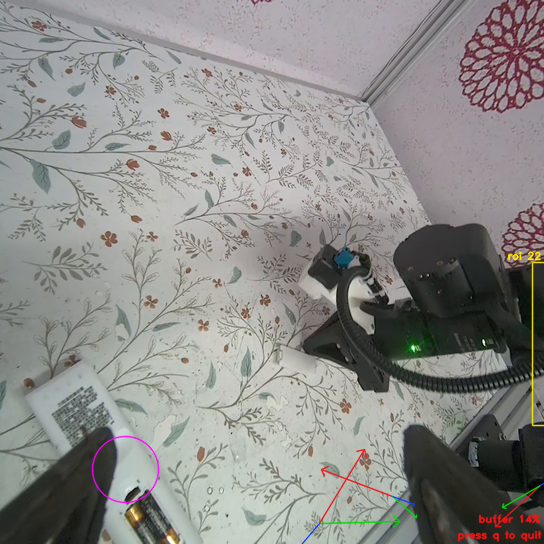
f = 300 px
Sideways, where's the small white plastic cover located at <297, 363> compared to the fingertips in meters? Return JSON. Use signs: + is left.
{"left_m": -0.047}
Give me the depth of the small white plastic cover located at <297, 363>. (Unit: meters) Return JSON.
{"result_m": 0.391}
